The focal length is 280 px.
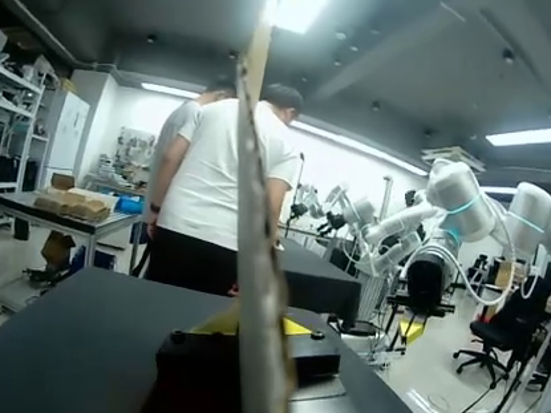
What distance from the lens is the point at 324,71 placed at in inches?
156.74

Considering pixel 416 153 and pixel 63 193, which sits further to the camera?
pixel 416 153

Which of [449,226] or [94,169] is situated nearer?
[449,226]

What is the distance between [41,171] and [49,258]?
194.4 centimetres

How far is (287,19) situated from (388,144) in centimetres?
392.6

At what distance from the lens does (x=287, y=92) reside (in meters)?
1.242

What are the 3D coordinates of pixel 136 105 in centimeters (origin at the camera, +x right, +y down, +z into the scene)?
(-243.0, -181.2, 428.0)

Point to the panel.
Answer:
(259,213)

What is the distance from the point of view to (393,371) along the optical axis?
70.31 inches

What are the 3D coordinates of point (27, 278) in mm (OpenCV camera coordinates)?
(-1758, 521, 1360)

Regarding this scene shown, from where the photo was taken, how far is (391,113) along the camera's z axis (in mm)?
4897

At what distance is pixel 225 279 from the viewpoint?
1.085 metres

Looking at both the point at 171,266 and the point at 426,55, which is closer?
the point at 171,266

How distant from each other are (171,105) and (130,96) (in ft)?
2.616

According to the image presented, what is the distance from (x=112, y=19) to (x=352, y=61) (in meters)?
3.584

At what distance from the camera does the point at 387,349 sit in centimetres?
199.2

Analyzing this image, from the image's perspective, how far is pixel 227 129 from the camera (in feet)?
3.550

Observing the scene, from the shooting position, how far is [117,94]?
4125 millimetres
